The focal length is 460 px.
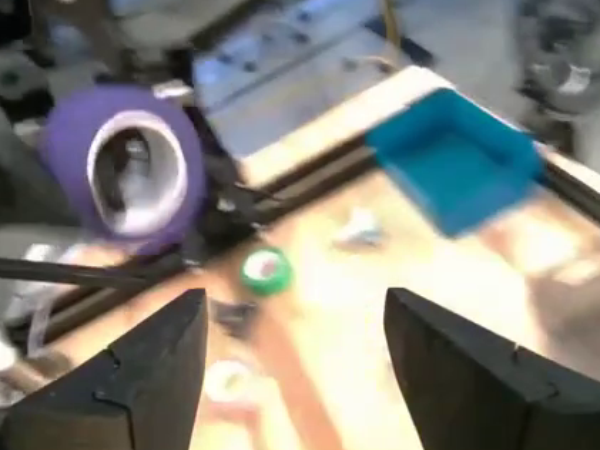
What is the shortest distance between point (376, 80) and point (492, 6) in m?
0.706

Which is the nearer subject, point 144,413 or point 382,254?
point 144,413

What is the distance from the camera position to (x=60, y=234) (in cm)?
15.3

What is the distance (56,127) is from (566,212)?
0.508 meters

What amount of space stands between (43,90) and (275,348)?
1.284ft

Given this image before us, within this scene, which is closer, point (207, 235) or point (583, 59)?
point (207, 235)

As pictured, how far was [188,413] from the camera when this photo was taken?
86mm

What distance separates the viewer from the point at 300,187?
68.1 centimetres

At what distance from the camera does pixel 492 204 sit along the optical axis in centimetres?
51.7

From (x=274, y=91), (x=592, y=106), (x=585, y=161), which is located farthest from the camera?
(x=274, y=91)

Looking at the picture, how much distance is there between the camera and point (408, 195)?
0.587 m

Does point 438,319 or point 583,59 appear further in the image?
point 583,59

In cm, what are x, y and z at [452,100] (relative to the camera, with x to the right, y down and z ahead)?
(19.6, -16.1, 62.1)

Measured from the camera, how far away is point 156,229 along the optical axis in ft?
0.506

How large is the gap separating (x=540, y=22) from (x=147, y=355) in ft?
6.055

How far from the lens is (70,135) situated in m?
0.149

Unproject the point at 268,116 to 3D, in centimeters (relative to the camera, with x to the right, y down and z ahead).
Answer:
(-18.6, -62.6, 267.0)

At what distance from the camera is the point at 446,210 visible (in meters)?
0.506

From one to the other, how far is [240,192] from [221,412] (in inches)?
12.27

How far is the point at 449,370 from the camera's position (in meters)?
0.080

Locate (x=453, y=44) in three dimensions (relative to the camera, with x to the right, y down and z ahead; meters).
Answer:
(0.754, -0.892, 2.372)

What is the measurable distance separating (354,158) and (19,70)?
1.720ft

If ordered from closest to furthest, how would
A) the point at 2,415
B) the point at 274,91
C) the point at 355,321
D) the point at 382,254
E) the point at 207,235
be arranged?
the point at 2,415
the point at 355,321
the point at 382,254
the point at 207,235
the point at 274,91
